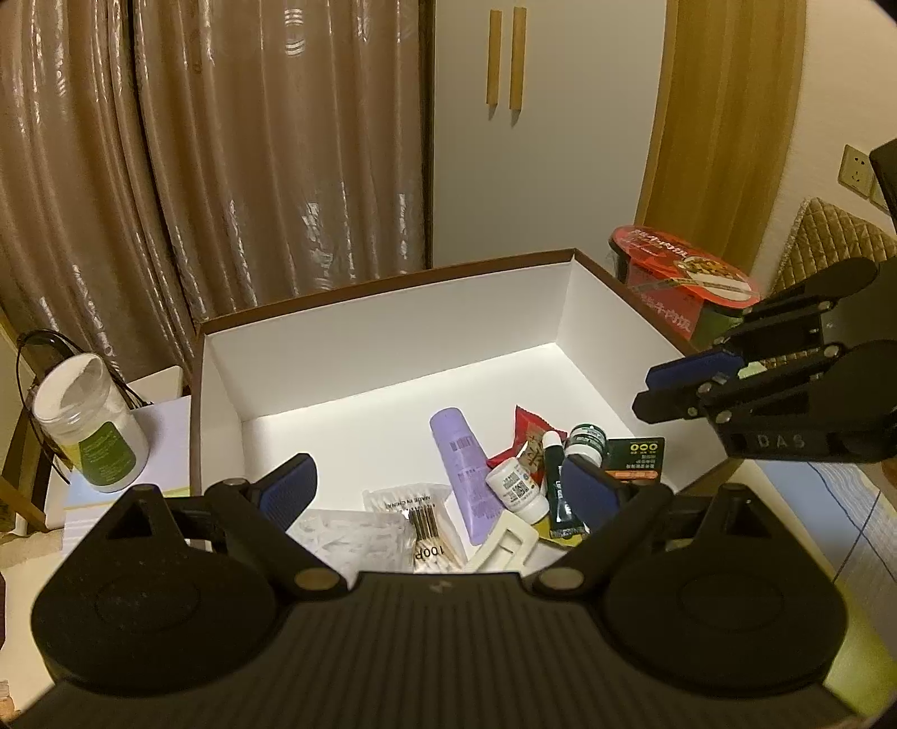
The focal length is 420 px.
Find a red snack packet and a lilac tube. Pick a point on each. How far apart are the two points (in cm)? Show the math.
Red snack packet: pixel (524, 434), depth ≈ 32.7 cm
Lilac tube: pixel (465, 465), depth ≈ 30.8 cm
Gap in the image plane ≈ 5.2 cm
Depth gap = 32.7 − 30.8 = 1.9 cm
Distance = √(gap in the image plane² + depth gap²) = √(5.2² + 1.9²) = 5.5 cm
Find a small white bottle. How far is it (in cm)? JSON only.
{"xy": [516, 485], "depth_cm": 27.8}
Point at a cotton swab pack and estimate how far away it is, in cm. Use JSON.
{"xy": [421, 515], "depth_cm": 27.7}
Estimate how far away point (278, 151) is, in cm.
102.3
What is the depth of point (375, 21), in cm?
84.9
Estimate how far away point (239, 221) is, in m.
1.069
